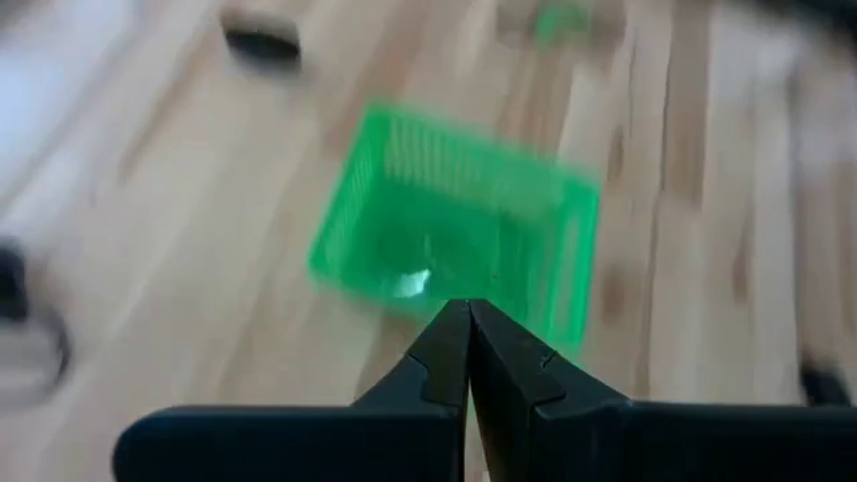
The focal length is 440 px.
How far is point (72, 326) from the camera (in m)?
0.234
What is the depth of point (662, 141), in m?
0.375
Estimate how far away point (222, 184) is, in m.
0.279
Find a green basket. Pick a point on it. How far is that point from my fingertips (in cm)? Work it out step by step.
Where the fingertips would meet: at (471, 320), depth ≈ 11.0 cm
Green basket: at (455, 248), depth ≈ 29.3 cm
Forward = object depth - fingertip depth = 29.3 - 11.0 = 18.3 cm
Right of the fingertips ≈ 0.6 cm
Down from the fingertips ≈ -1.7 cm
Distance = sqrt(forward^2 + right^2 + down^2) = sqrt(18.3^2 + 0.6^2 + (-1.7)^2) = 18.4 cm
